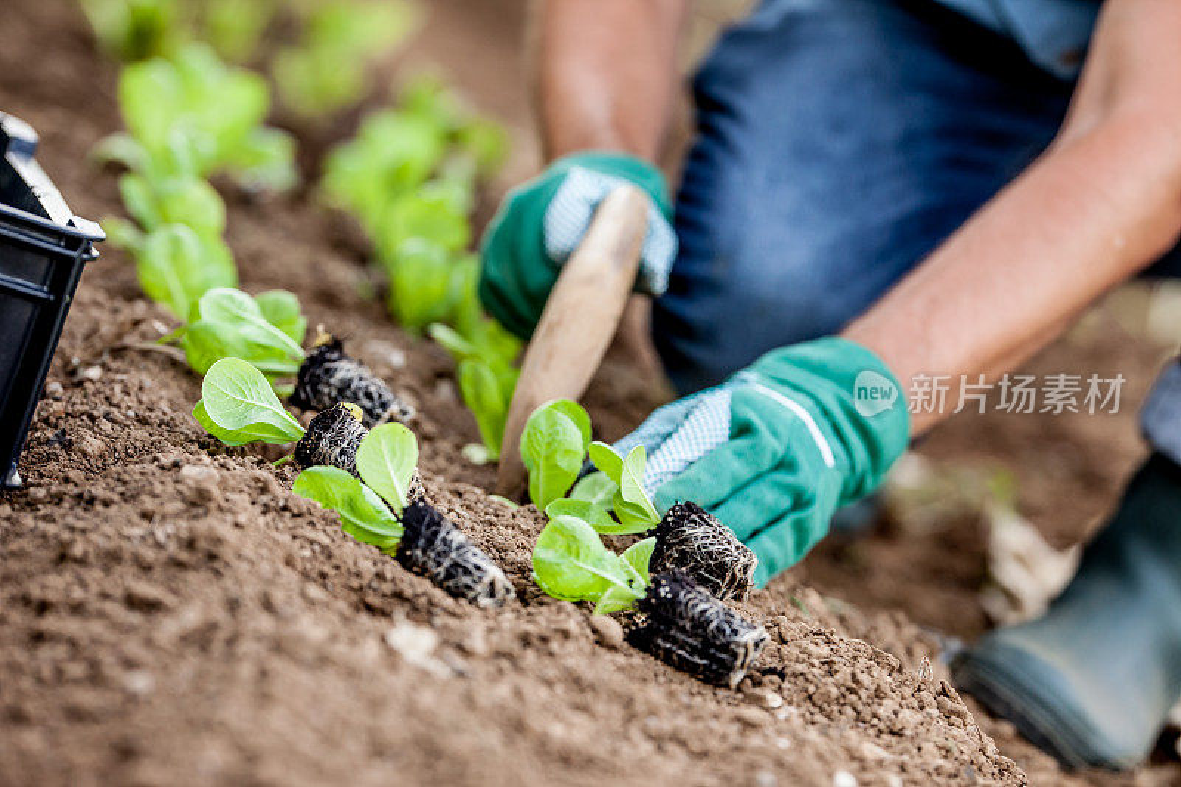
How far is the textured glove cuff near (843, 405) from the lettuce seedling near (285, 353), in m? Just the number. -> 0.34
Could you work out the distance between the green rubber glove near (778, 446) and the garden trowel near (576, 321), in m? Just the number. -> 0.14
How far into the scene is the surface at (1122, 241), counting from the camera, in m? Just the number. -> 1.03
What's the distance to the textured glove cuff near (843, 405) from the camera position, in m? Just the number. -> 0.97
Give me the range from the camera to the surface at (92, 380). Measure in m. Just the number. -> 0.92
Would you say the garden trowel is behind the surface at (551, 644), depth-wise, from the camera's view? -> yes
what depth is the lettuce seedling near (285, 353) at
Measure in m. Just the number. -> 0.94
does the green rubber glove near (778, 446) sit further than 2 m away from the lens -> no
